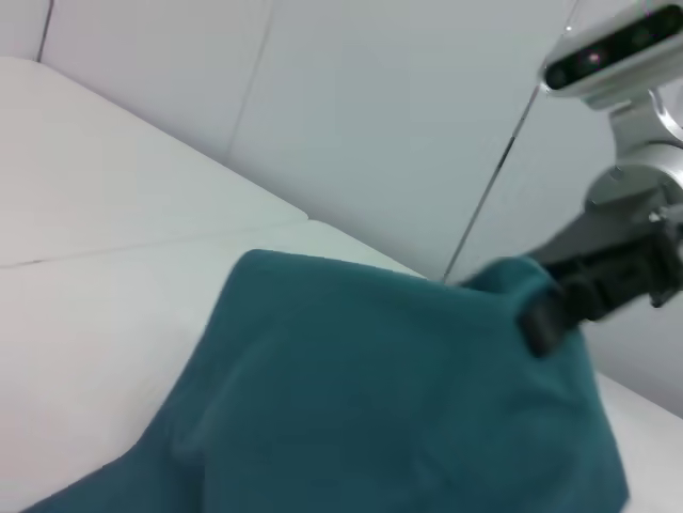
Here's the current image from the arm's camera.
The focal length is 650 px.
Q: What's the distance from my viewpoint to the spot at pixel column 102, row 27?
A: 1.072 meters.
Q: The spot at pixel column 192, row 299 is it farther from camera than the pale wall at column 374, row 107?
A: No.
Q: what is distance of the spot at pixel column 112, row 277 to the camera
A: 0.532 meters.
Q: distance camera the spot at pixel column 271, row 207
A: 0.883 meters.
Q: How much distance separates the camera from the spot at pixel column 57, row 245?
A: 0.547 meters.
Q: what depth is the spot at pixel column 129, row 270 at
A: 0.556 meters.
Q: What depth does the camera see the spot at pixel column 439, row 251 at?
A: 0.882 meters.
